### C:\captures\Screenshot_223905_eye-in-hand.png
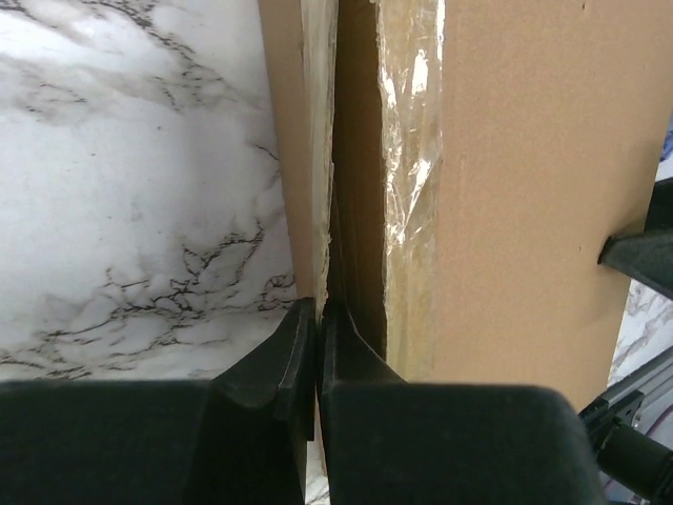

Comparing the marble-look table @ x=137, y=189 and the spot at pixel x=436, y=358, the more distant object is the spot at pixel x=436, y=358.
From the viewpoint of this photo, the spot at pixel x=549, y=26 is 14.0 cm away.
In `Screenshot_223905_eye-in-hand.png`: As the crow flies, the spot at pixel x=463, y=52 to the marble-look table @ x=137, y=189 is 11.0 cm.
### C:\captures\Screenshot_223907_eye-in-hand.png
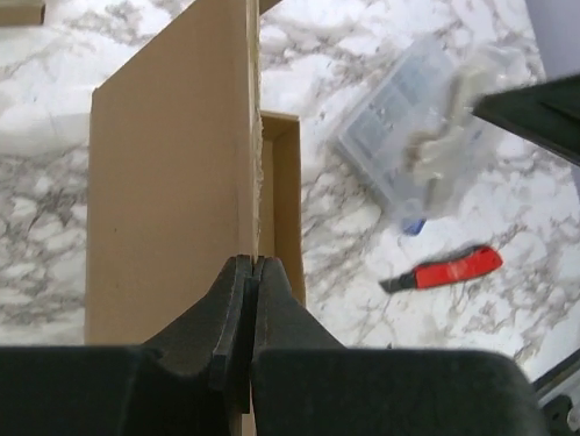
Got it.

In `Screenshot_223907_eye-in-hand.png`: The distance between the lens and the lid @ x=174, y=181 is 20.8 cm.
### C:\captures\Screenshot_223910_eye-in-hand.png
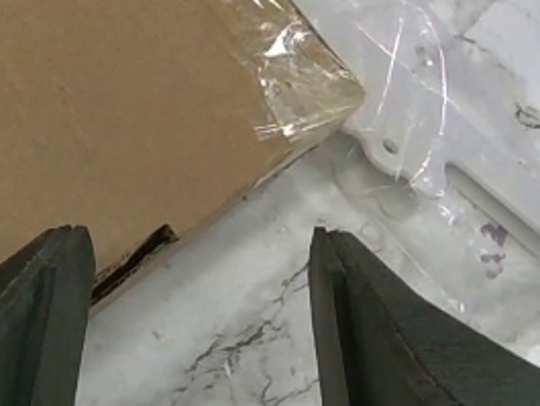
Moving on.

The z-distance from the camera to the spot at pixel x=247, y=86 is 19.1 cm.
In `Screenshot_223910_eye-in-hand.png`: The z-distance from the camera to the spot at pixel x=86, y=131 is 17.8 cm.
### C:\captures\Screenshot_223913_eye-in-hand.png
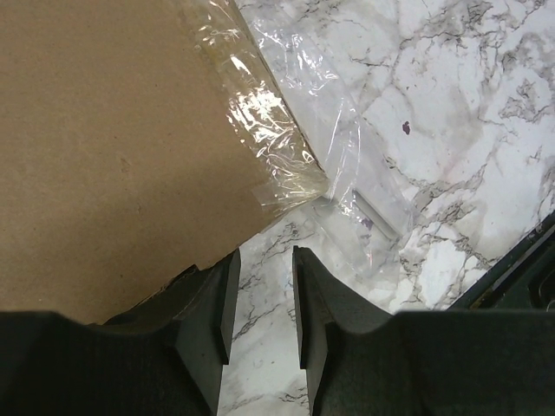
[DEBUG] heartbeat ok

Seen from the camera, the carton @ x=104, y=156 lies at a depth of 10.7 cm.
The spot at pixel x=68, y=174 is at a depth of 10.3 cm.
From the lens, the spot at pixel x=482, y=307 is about 28.4 cm away.
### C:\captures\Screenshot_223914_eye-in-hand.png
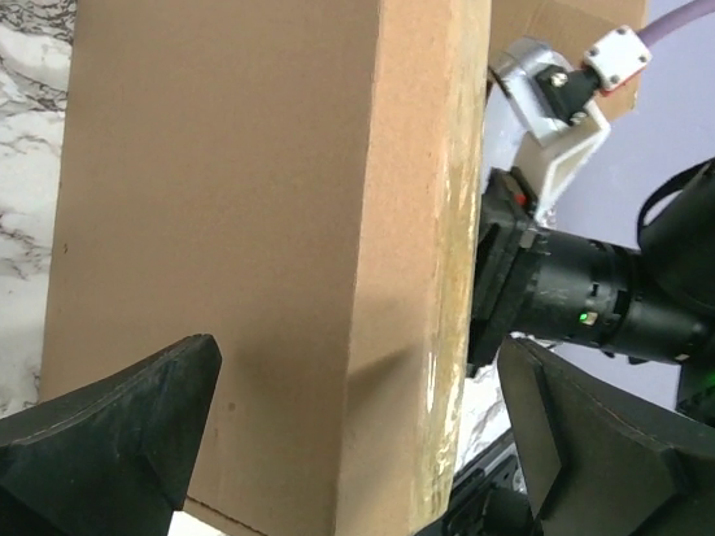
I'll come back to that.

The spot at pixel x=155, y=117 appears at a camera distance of 20.0 cm.
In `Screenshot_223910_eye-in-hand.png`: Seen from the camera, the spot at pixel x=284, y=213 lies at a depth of 25.6 cm.
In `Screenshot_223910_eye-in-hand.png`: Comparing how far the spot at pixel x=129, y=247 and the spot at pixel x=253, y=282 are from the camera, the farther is the spot at pixel x=253, y=282.
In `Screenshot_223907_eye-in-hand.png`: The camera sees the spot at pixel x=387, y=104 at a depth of 52.6 cm.
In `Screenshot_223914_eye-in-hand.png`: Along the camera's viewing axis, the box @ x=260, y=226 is 15.8 cm out.
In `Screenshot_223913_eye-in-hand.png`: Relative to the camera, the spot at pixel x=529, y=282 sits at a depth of 31.4 cm.
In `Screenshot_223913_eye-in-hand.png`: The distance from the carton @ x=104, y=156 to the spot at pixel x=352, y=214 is 15.3 cm.
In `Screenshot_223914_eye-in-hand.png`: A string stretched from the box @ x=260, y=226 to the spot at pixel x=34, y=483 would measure 9.7 cm.
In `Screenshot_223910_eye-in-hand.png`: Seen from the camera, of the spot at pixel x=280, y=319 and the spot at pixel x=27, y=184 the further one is the spot at pixel x=280, y=319.
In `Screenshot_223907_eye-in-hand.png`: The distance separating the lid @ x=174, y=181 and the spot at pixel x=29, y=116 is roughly 24.5 cm.
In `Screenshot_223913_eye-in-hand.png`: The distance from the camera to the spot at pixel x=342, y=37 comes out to 22.3 cm.
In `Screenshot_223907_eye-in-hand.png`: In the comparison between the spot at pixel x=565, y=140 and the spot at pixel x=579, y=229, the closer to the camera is the spot at pixel x=565, y=140.
